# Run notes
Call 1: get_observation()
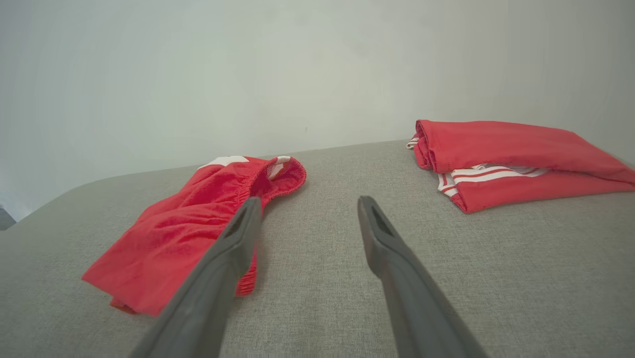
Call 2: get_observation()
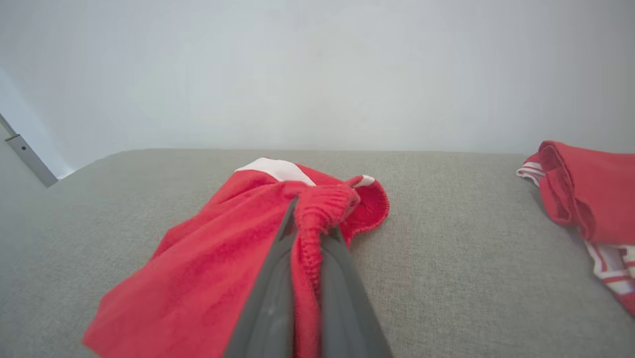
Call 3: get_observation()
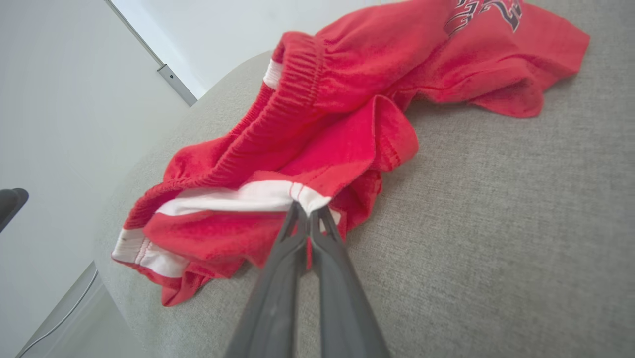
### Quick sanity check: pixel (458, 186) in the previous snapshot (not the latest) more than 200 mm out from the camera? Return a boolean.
True

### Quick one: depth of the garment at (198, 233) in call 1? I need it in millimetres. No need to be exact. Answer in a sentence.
Along the camera's viewing axis, the garment at (198, 233) in call 1 is 186 mm out.

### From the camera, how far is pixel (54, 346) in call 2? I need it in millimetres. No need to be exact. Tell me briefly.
Pixel (54, 346) in call 2 is at a depth of 179 mm.

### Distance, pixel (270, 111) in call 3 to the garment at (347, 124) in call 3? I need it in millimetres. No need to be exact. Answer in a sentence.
A string stretched from pixel (270, 111) in call 3 to the garment at (347, 124) in call 3 would measure 40 mm.

